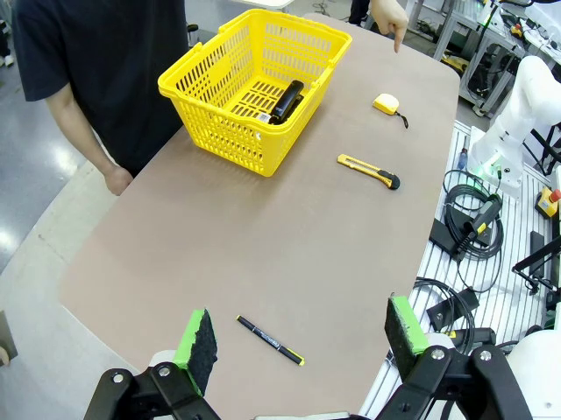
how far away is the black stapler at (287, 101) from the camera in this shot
about 0.680 meters
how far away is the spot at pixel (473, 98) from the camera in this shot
about 2.043 meters
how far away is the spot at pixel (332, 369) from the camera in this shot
about 0.476 meters
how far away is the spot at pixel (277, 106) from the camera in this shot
about 0.679 meters
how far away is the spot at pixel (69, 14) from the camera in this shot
about 0.409 meters
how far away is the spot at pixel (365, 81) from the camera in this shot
about 0.815 meters
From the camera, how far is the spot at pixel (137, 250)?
about 0.551 meters
